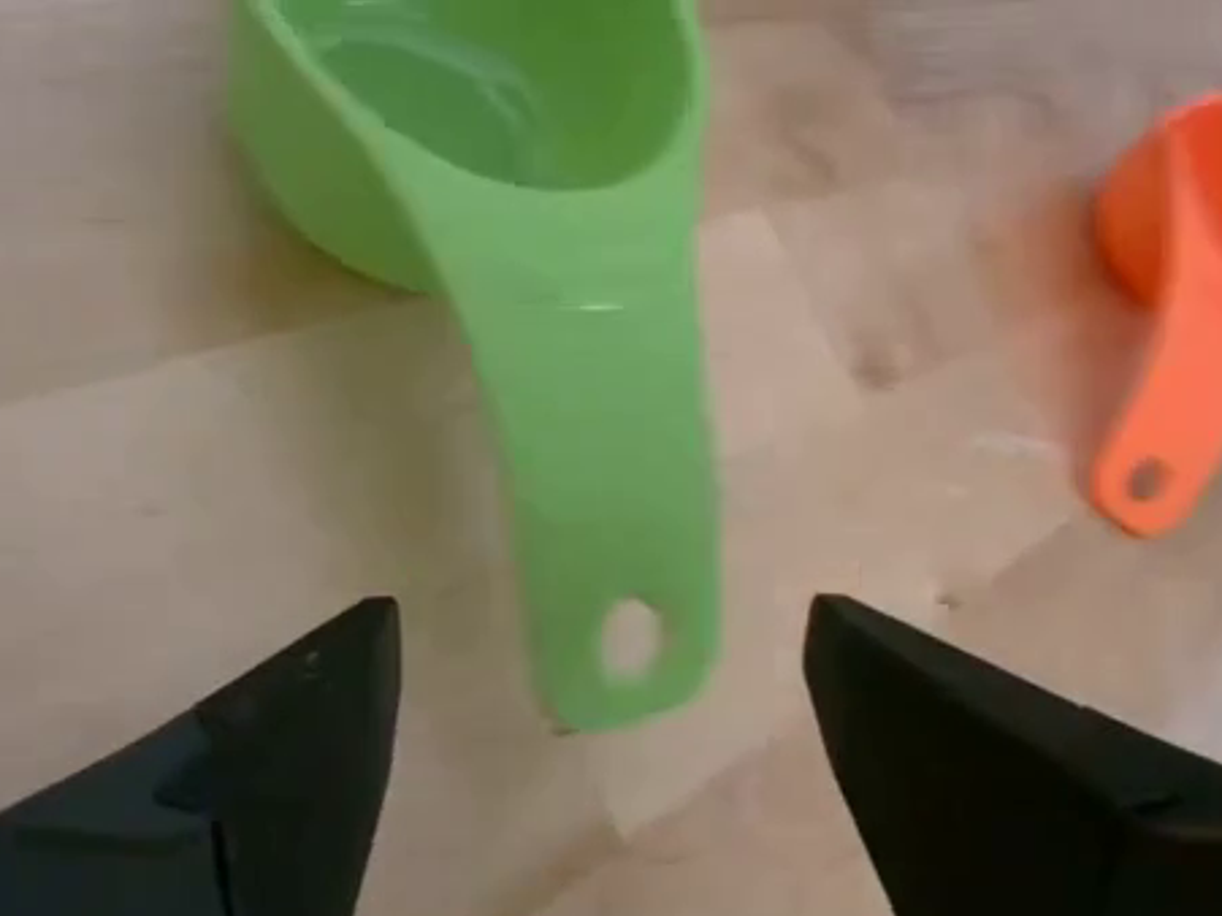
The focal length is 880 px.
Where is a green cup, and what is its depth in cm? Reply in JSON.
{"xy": [470, 128], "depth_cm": 15.4}
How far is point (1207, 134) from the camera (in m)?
0.234
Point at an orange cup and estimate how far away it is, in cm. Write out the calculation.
Pixel: (1204, 218)
Edge pixels: (1202, 495), (1209, 100)
Size in pixels = √((1209 - 1202)² + (495 - 100)²) = 395 px
Physical size ≈ 10.7 cm
Distance from the camera = focal length × physical size / size in pixels = 880 × 10.7 / 395 = 23.8 cm
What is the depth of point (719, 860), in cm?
14.2
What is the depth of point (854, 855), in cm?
15.5
